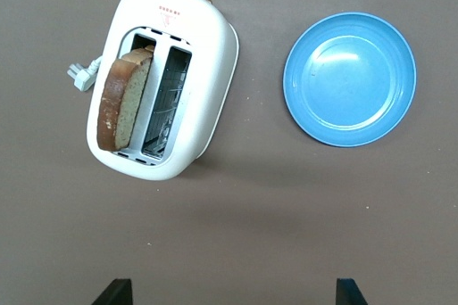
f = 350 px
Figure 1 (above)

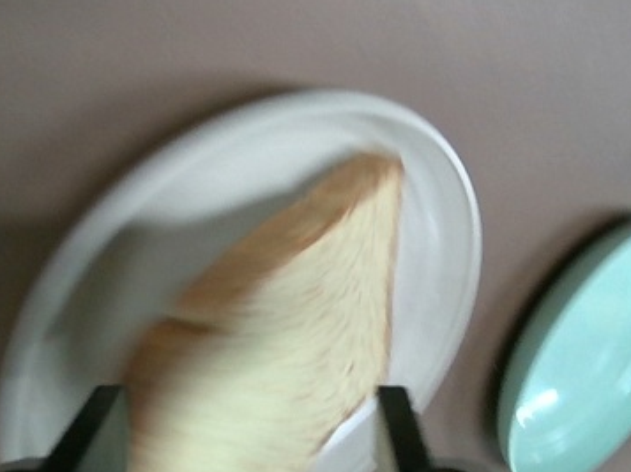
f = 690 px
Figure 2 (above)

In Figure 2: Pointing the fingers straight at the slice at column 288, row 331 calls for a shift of 1 cm to the right and 0 cm up.
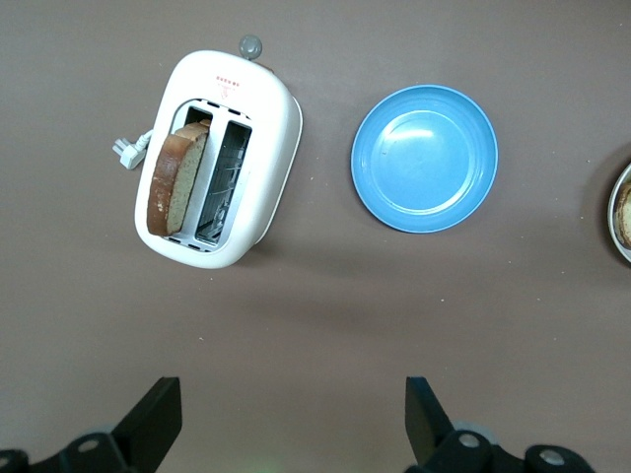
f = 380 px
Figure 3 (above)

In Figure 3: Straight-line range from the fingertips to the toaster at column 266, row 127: 28 cm.
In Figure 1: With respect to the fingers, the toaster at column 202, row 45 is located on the left.
